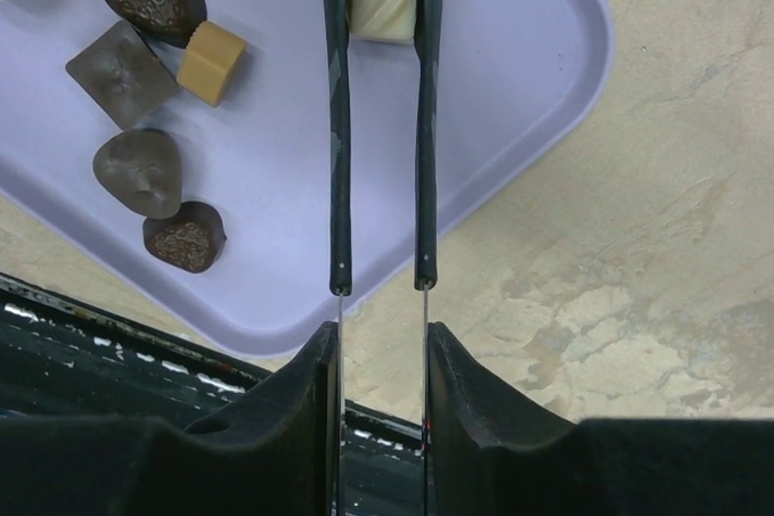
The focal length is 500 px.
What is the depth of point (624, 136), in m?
0.230
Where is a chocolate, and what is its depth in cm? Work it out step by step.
Pixel: (184, 238)
Opposite edges: (152, 255), (222, 224)
Span in the image = √((222 - 152)² + (255 - 224)²) = 77 px
Actual span ≈ 3.1 cm
Depth = focal length · actual span / span in the image = 500 · 3.1 / 77 = 20.1 cm
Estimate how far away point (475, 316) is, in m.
0.267
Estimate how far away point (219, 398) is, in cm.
26.2
